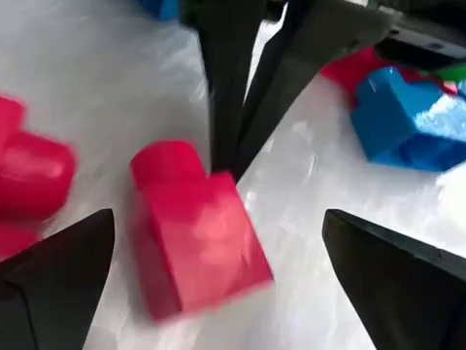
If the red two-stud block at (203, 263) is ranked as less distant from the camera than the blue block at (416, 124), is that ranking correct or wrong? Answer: Correct.
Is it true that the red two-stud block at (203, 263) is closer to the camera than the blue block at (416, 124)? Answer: Yes.
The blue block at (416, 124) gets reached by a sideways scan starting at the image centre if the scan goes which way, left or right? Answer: Right.
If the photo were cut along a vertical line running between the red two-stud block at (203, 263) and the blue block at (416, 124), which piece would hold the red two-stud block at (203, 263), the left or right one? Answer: Left.
